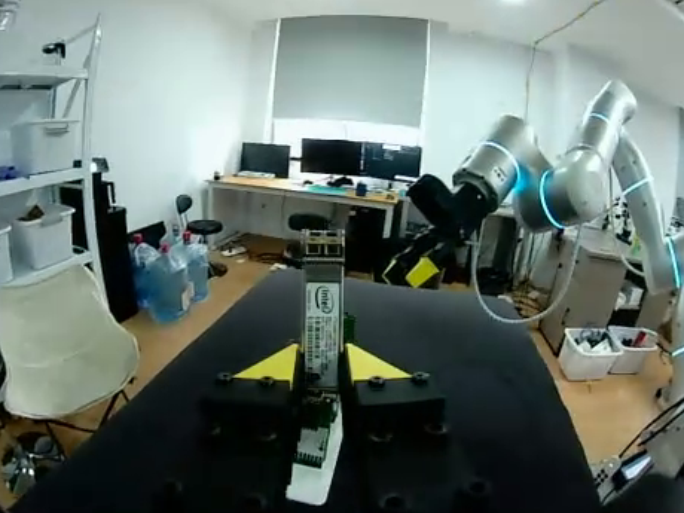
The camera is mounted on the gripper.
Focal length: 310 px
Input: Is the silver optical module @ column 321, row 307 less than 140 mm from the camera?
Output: yes
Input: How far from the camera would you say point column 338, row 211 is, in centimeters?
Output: ~318.8 cm
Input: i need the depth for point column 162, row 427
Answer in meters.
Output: ~0.327 m
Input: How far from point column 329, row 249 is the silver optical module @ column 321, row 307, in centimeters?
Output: ~2.1 cm
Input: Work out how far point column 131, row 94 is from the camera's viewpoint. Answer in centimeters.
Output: ~169.0 cm
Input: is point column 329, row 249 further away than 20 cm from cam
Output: no
